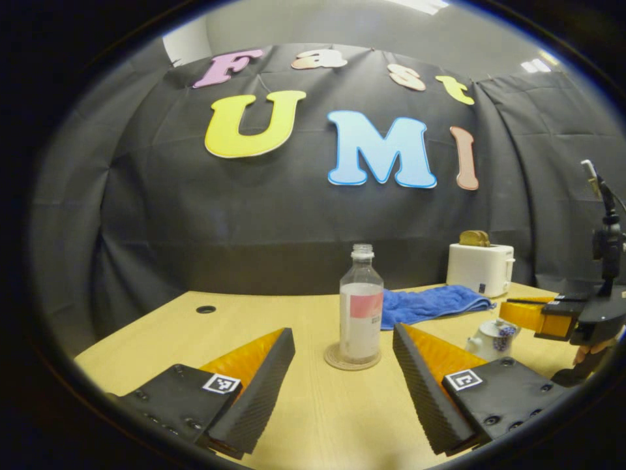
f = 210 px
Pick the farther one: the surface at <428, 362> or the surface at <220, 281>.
the surface at <220, 281>
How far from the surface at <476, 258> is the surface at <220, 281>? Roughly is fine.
0.84 m
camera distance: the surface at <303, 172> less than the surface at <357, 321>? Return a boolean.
false
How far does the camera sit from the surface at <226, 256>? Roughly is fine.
0.65 m
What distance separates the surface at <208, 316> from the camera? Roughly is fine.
0.47 m
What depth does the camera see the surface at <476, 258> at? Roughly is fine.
0.49 m
